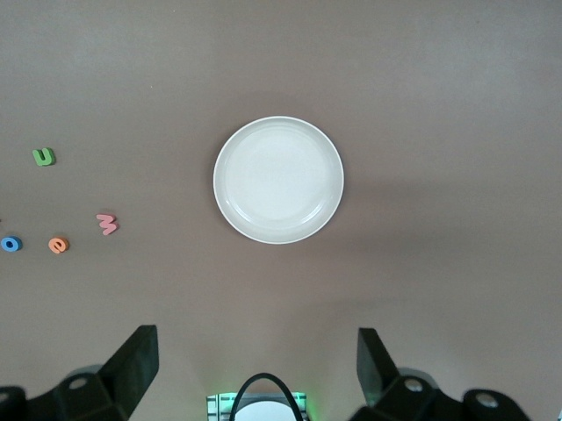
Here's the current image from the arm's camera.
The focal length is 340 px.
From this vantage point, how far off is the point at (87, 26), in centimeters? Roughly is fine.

46cm

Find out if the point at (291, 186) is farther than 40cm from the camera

Yes

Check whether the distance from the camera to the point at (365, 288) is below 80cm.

Yes

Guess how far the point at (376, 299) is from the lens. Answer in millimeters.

619mm

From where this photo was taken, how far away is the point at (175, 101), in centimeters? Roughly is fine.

49cm

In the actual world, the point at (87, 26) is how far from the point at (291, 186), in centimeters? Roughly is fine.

36cm

